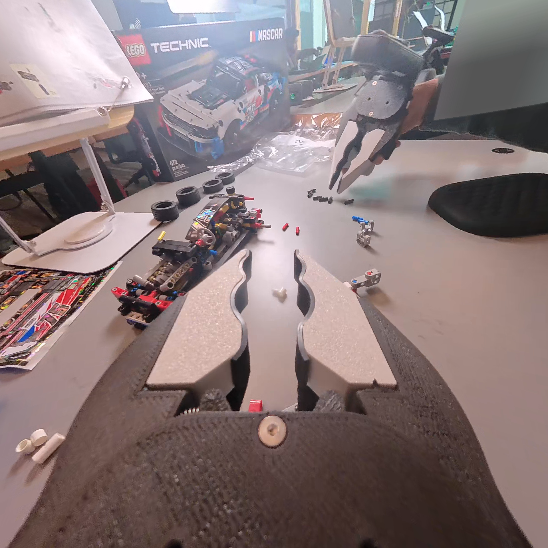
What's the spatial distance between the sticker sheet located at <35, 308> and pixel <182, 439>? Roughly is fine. about 357 mm
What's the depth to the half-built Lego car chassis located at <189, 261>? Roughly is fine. about 251 mm
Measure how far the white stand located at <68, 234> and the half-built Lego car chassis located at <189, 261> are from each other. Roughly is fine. about 318 mm
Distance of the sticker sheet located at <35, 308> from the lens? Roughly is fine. about 280 mm
